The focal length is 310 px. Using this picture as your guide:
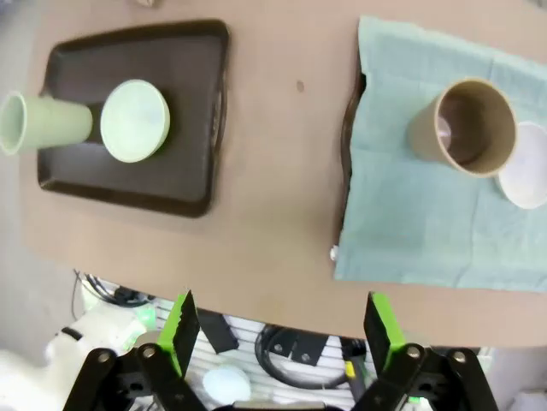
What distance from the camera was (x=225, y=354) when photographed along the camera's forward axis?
0.674 meters

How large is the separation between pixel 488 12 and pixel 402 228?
0.366m

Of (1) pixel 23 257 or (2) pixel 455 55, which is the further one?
(1) pixel 23 257

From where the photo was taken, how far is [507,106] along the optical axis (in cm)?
21.4

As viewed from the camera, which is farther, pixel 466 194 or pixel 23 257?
pixel 23 257

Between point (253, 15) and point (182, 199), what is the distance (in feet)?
0.968

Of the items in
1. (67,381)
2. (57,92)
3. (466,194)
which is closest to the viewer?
(466,194)

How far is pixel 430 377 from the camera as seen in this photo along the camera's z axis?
8.5 cm

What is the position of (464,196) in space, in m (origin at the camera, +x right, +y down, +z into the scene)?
(0.264, -0.023, 0.377)

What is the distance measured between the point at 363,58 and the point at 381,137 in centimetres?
10.6

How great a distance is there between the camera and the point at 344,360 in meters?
0.587

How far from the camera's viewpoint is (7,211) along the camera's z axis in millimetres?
1750

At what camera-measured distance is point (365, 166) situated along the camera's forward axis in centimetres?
39.0

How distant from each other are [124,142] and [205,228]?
181mm

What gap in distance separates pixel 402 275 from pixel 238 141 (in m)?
0.304

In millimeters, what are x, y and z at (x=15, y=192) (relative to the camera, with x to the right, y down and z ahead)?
(-1873, -151, 1691)

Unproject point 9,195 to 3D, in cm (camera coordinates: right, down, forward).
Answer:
(-197.4, -13.0, 171.3)

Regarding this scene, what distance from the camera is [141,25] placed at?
41.7 centimetres

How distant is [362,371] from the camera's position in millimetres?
579

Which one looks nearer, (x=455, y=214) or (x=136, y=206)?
(x=455, y=214)

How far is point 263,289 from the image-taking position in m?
0.466

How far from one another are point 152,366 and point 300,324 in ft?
1.334

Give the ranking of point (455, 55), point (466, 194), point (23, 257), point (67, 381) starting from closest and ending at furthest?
point (455, 55) → point (466, 194) → point (67, 381) → point (23, 257)
